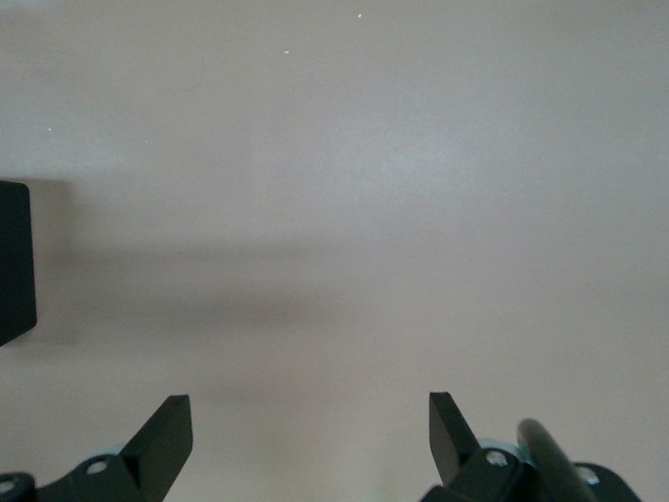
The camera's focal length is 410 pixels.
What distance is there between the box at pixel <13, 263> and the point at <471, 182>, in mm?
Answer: approximately 666 millimetres
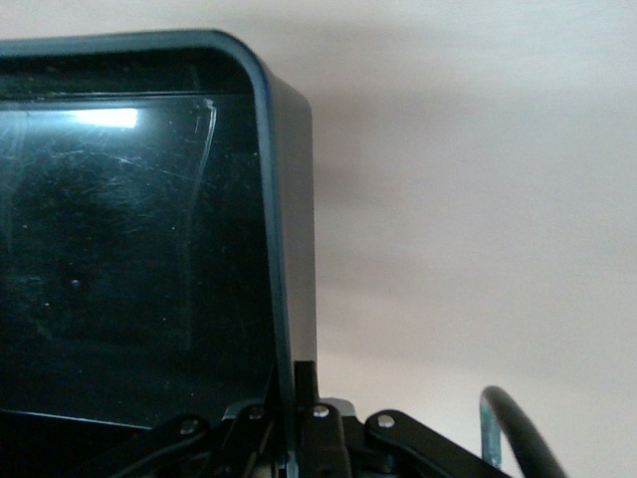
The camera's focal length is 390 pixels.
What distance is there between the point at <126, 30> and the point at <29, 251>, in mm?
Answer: approximately 224 millimetres
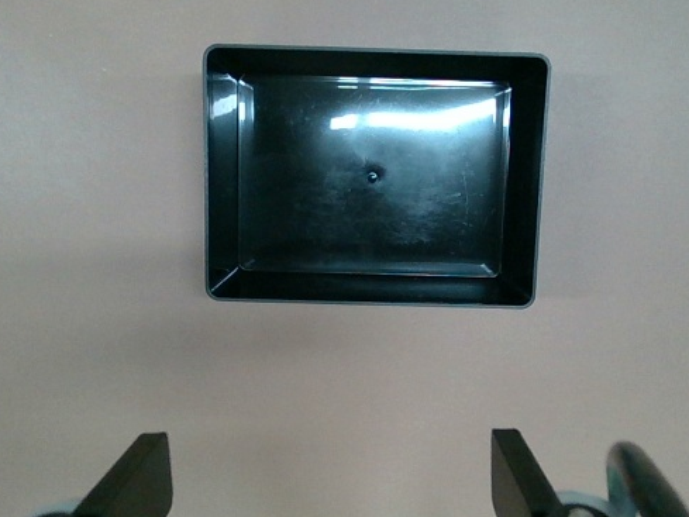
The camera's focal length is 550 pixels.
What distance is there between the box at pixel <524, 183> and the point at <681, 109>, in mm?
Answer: approximately 208 millimetres
